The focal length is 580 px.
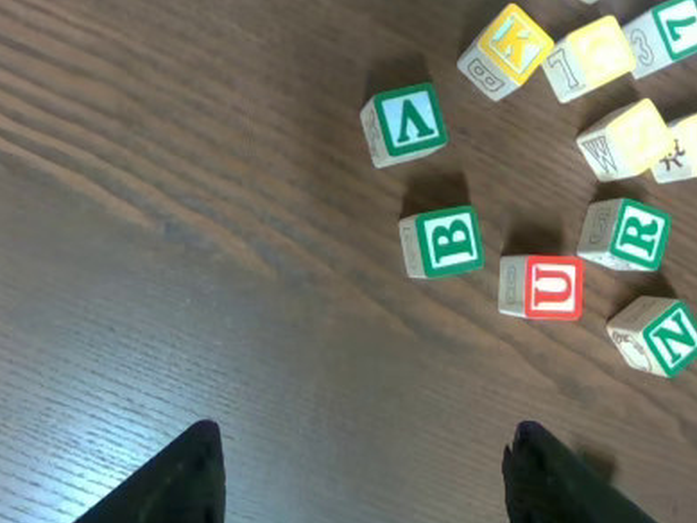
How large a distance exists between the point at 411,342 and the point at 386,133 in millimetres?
106

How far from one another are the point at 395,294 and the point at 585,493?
0.228 metres

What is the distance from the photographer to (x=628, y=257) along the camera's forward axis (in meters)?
0.286

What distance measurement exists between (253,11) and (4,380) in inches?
8.23

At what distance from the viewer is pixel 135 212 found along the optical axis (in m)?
0.276

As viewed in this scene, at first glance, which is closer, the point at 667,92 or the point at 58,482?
the point at 58,482

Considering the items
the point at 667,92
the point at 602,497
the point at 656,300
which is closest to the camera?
the point at 602,497

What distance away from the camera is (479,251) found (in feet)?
0.893

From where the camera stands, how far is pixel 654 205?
322 millimetres

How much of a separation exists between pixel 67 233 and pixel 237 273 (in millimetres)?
80

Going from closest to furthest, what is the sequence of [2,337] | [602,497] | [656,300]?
[602,497], [2,337], [656,300]

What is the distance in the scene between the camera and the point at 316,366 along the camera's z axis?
11.42 inches

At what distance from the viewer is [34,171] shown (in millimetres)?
268

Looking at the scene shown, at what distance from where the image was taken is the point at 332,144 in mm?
291

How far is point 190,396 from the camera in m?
0.280

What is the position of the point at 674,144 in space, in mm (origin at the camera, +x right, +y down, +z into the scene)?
(166, -60, 290)

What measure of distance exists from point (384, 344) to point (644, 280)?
0.152 metres

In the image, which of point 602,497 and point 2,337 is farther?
point 2,337

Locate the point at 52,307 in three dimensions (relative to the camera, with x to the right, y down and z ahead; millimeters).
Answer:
(-136, 21, 270)

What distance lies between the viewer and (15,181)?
0.877 ft

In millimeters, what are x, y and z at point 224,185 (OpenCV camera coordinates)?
(-60, -37, 283)

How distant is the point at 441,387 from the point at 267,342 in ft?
0.302

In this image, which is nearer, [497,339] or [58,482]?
[58,482]
